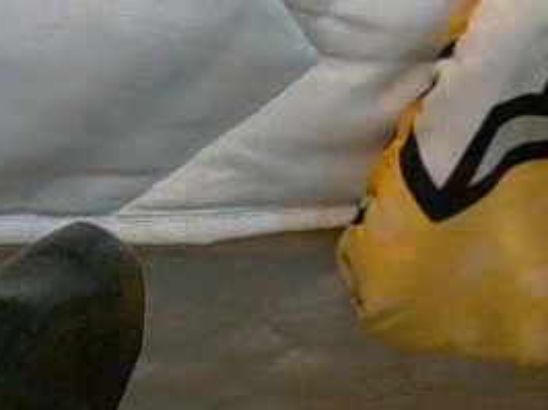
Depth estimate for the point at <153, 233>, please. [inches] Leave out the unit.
8.3
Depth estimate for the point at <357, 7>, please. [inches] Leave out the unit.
7.6
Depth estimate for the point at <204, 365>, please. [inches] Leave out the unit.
11.7
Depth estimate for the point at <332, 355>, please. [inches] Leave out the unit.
11.7
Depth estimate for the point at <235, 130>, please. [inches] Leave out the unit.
7.9
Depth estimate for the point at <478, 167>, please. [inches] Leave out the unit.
7.8
